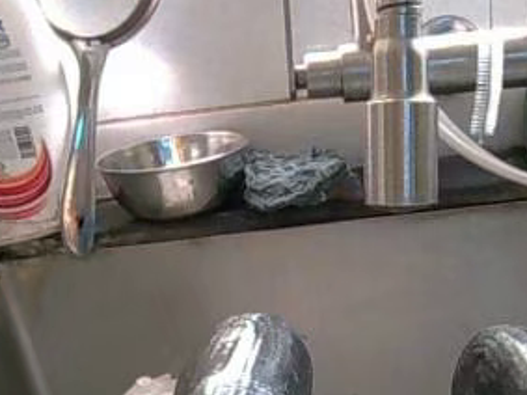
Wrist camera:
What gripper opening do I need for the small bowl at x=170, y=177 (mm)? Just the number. 70
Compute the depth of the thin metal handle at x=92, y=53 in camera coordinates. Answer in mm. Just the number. 405
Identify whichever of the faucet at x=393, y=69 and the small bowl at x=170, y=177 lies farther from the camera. small bowl
